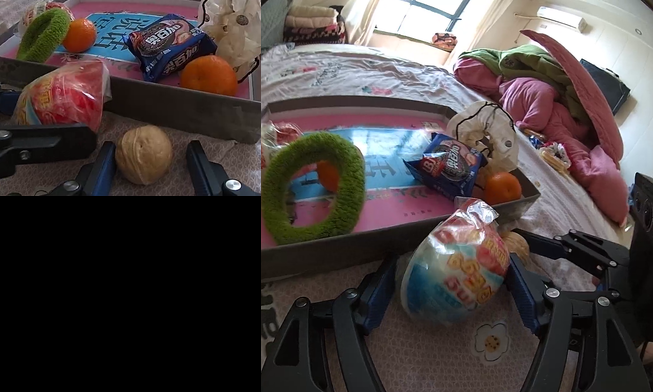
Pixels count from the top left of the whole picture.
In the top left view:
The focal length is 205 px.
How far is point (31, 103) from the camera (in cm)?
9.8
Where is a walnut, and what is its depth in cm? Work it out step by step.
Pixel: (144, 153)
Endpoints: (117, 164), (172, 146)
Span in the image = √((172 − 117)² + (164 − 146)²) = 58 px
True span ≈ 3.1 cm
Distance = focal length × true span ÷ span in the image = 205 × 3.1 ÷ 58 = 11.0 cm
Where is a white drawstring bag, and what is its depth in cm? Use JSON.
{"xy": [238, 27], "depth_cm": 13.1}
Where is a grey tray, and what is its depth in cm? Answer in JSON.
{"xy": [188, 107], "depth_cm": 12.2}
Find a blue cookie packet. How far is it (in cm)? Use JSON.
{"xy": [168, 47], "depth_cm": 15.1}
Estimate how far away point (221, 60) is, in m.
0.124
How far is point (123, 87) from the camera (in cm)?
12.8
